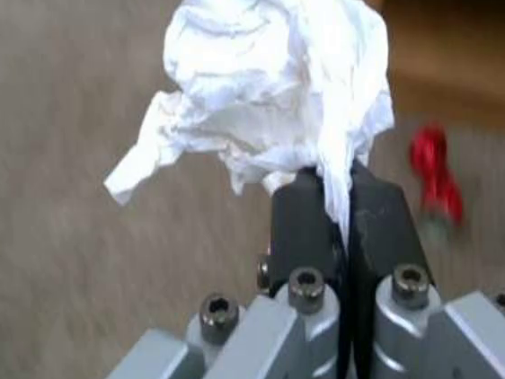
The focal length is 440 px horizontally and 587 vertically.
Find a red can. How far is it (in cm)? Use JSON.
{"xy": [434, 171], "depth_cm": 58.5}
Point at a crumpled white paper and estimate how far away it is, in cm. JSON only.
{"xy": [273, 50], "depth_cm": 12.3}
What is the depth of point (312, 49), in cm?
11.9
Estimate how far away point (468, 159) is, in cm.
66.7
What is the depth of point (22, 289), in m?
0.483
